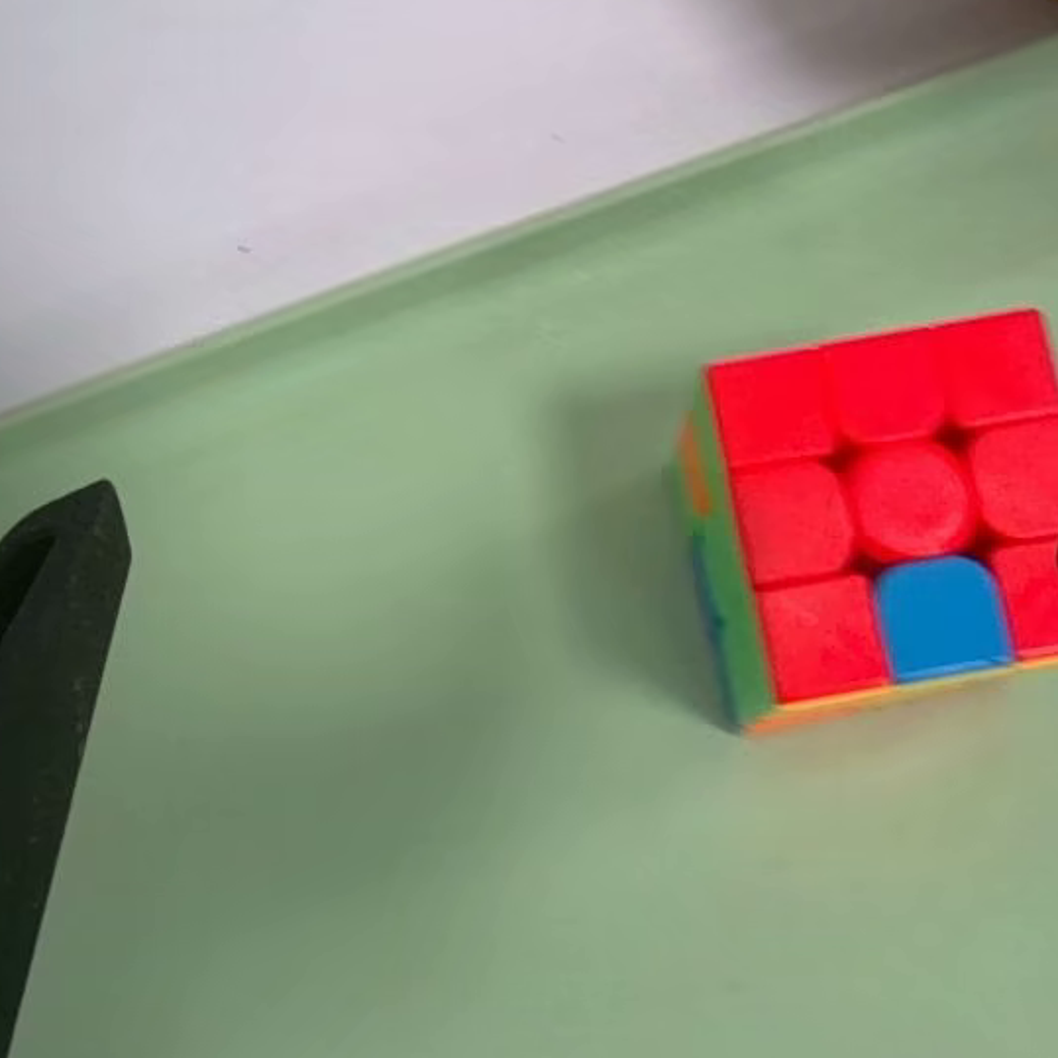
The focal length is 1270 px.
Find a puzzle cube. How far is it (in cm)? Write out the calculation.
Location: (874, 446)
Opposite edges: (851, 340), (922, 692)
Size in the image = √((922 - 851)² + (692 - 340)²) = 359 px
True size ≈ 5.6 cm
Depth = focal length × true size / size in the image = 1270 × 5.6 / 359 = 19.8 cm
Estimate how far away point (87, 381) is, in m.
0.260
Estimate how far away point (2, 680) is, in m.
0.091
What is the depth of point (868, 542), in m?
0.195
